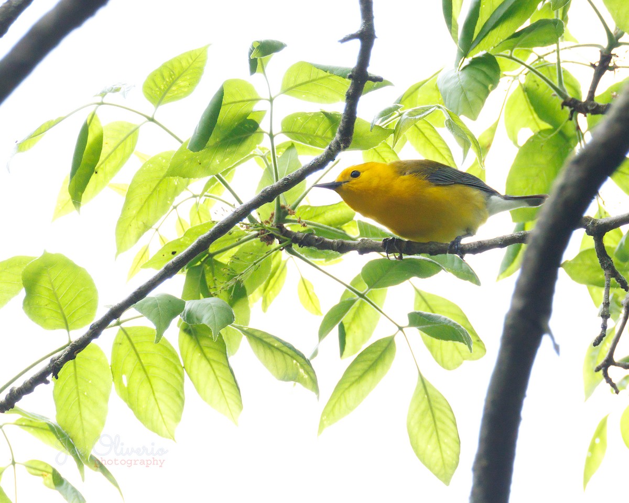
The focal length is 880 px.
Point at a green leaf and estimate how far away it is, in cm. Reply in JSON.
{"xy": [84, 398], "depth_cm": 48.6}
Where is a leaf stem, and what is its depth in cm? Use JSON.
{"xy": [272, 149], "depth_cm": 49.6}
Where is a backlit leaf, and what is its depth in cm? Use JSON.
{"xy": [149, 379], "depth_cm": 49.4}
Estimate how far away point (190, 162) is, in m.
0.486
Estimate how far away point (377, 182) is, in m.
0.641
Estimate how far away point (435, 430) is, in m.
0.499
